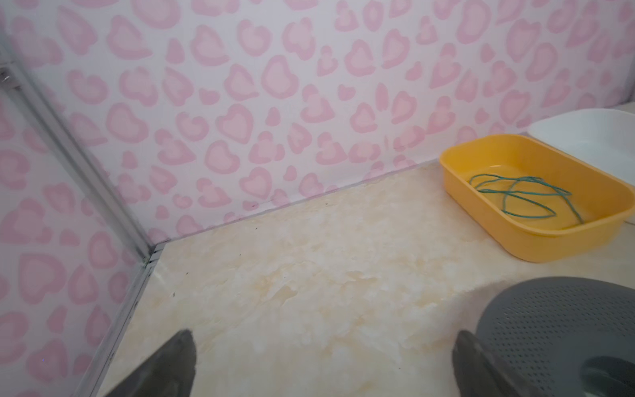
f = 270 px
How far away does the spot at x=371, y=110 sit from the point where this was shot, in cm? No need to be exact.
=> The range from the camera to the spot at x=371, y=110 is 57 cm.
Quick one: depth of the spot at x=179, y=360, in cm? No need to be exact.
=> The spot at x=179, y=360 sits 9 cm from the camera.
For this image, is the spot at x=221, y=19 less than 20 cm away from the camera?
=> No
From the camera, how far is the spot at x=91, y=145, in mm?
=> In camera coordinates, the spot at x=91, y=145 has a depth of 521 mm.
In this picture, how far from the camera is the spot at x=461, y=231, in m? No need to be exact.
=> In this image, the depth of the spot at x=461, y=231 is roughly 0.43 m.
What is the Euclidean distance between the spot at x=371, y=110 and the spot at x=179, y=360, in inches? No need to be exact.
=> A string stretched from the spot at x=371, y=110 to the spot at x=179, y=360 would measure 22 in.
